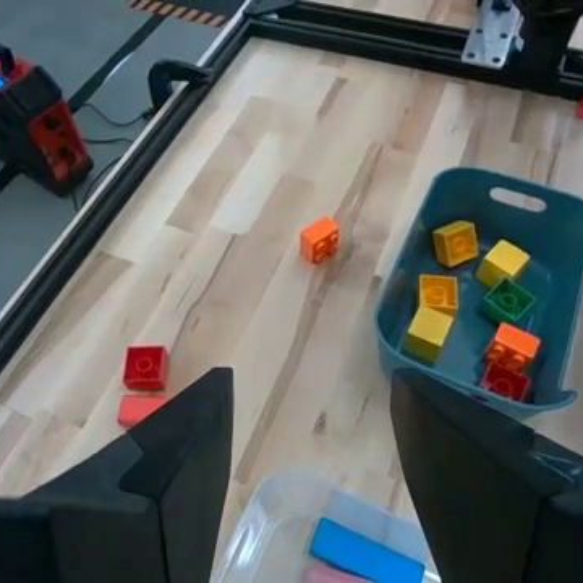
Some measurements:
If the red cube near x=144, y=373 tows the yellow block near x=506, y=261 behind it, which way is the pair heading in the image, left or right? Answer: left
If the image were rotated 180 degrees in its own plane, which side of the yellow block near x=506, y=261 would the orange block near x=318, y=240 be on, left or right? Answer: right
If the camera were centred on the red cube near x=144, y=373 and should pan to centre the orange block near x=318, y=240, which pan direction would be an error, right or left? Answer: left
